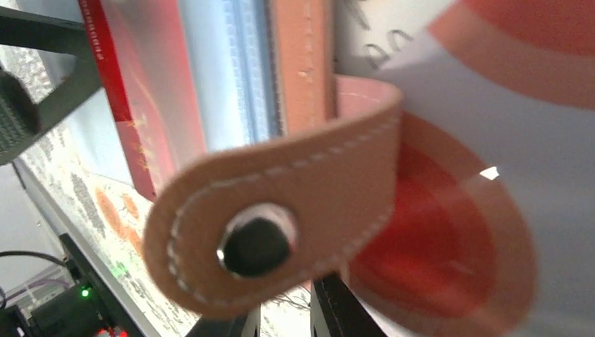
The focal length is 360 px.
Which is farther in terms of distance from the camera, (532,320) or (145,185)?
(145,185)

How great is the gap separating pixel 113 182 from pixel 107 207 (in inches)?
1.78

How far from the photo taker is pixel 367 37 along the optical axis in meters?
0.064

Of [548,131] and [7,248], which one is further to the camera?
[7,248]

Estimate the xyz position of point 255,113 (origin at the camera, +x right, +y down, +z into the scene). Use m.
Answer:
(-0.009, -0.012, 0.079)

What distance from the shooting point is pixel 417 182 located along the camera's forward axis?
2.72 inches

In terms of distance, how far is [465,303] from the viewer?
0.239 ft

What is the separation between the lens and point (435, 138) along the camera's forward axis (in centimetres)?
6.3

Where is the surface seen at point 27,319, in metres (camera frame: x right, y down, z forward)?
(-0.275, 0.154, 0.354)

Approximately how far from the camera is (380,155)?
61 mm

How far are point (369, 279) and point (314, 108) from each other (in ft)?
0.152

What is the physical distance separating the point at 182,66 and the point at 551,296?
0.089m

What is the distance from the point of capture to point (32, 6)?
0.180 metres

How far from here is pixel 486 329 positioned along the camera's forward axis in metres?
0.072

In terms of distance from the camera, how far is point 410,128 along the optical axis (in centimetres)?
6.5

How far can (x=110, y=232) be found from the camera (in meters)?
0.272

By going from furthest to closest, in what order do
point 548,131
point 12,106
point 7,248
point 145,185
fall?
point 7,248 > point 145,185 > point 12,106 > point 548,131

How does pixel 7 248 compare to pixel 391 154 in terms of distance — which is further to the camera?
pixel 7 248

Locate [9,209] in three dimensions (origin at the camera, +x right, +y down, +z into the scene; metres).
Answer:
(-0.488, 0.070, 0.583)

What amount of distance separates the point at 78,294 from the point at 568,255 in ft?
1.459

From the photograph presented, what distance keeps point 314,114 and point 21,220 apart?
2.402 feet

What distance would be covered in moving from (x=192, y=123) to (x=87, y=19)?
52 millimetres

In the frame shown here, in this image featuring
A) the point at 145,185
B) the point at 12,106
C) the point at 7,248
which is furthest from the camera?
the point at 7,248
